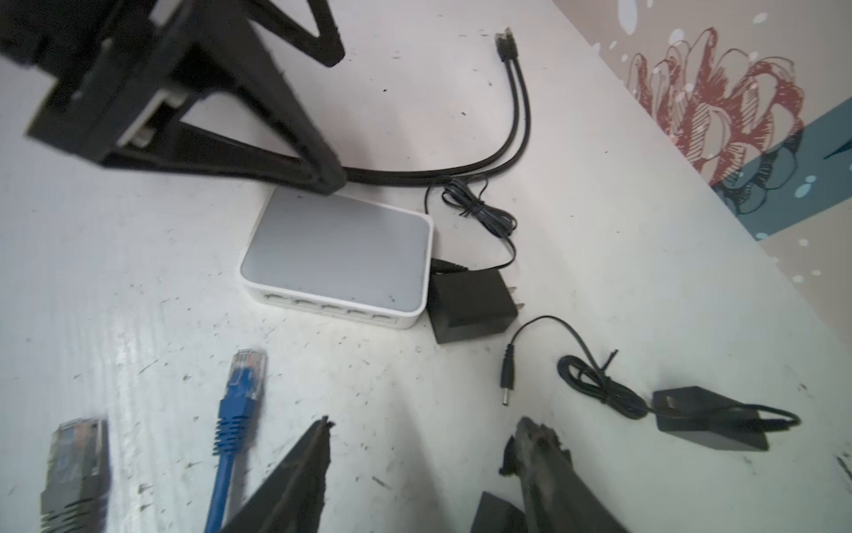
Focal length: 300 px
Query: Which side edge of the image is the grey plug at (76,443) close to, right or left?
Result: left
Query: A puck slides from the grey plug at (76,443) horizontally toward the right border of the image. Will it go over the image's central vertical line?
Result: yes
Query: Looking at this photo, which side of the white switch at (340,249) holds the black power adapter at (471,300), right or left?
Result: right
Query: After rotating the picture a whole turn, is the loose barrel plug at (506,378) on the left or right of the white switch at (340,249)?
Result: right
